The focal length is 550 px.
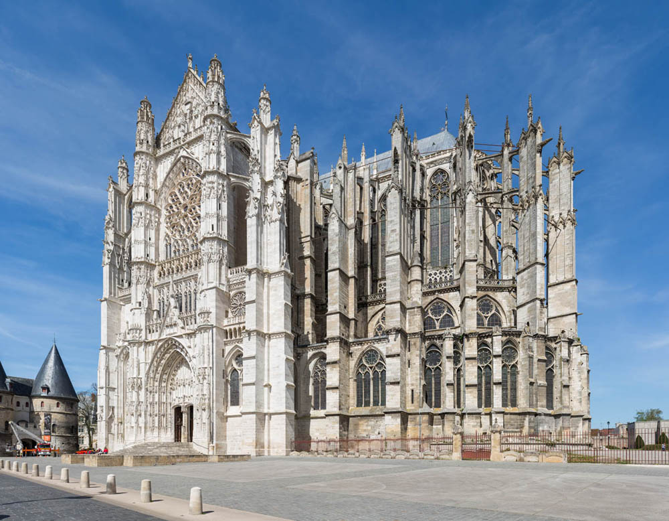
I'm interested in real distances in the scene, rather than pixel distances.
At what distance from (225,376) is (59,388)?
2891 centimetres

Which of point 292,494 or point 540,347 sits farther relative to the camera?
point 540,347

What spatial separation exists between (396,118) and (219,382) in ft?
64.2

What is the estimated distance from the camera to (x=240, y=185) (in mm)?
36938

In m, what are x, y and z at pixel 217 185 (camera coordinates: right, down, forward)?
(-7.19, -4.60, 34.19)

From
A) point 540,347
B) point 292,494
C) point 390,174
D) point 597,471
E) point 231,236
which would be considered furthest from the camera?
point 390,174

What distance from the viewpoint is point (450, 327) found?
1294 inches

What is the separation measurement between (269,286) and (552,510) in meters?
23.8

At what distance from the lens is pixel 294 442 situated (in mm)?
31203

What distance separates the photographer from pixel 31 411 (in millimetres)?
51344

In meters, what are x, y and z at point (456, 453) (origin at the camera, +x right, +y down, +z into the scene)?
(5.17, 8.17, 23.48)

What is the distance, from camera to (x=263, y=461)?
25672 mm

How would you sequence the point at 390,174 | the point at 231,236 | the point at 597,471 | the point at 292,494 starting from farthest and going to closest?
the point at 390,174 > the point at 231,236 > the point at 597,471 > the point at 292,494

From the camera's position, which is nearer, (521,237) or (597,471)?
(597,471)

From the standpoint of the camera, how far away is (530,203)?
32062mm

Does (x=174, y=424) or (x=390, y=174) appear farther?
(x=390, y=174)

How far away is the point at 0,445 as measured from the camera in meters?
47.7

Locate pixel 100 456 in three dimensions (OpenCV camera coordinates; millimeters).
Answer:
(-9848, 8218, 23297)

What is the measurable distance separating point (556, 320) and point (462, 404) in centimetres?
782

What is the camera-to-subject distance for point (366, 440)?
29.6 meters

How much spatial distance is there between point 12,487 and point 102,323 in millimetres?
25593

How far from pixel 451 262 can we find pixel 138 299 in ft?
69.3

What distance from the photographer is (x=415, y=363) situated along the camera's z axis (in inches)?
1197
